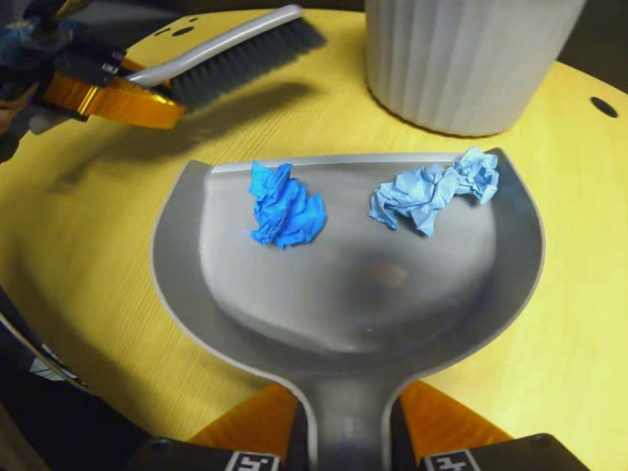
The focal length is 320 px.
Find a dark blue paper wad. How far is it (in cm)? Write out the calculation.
Location: (286, 208)
Opposite edges: (252, 205), (323, 205)
Size in the image = 323 − 252 = 71 px
Real size ≈ 4.4 cm
Distance = focal length × real size ÷ size in the image = 320 × 4.4 ÷ 71 = 19.8 cm
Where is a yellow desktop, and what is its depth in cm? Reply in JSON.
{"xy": [598, 269], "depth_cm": 18.8}
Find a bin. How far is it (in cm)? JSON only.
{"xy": [465, 22], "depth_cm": 14.0}
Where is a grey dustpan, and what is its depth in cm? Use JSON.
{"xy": [351, 289], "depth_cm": 17.9}
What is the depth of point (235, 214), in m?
0.199
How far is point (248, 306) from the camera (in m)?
0.174
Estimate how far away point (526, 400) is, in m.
0.152
